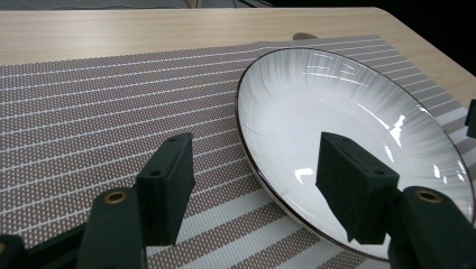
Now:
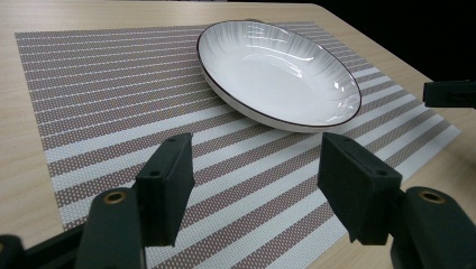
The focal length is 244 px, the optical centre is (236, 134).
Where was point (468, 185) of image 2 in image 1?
out of view
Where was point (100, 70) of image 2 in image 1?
[97, 129]
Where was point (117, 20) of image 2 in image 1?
[130, 42]
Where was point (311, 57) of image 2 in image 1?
[388, 104]
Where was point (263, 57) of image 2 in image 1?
[320, 100]
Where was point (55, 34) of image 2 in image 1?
[45, 68]
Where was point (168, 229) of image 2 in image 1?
on the gripper
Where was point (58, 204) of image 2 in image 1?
out of view
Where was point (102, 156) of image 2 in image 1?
out of view
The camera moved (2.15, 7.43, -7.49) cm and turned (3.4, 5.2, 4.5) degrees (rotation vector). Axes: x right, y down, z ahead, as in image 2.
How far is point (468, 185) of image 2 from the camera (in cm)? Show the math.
Same point in image 1: out of view, so can't triangulate
Depth by eye ≈ 26.0 cm
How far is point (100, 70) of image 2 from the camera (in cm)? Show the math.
Same point in image 1: (97, 129)
Lens distortion: small
Corrected for the turn = (97, 129) rotated by (-3.4, -5.2, -4.5) degrees = (66, 156)
Shift in y = 156 - 70 = 86 px
Pixels from centre = 156 - 134 = 22 px
Depth = (focal length · move down - pixels from centre · move ahead) / shift = (244 · 7.43 - 22 · (-7.49)) / 86 = (1812.92 - (-164.78)) / 86 = 1977.7 / 86 = 23.0 cm
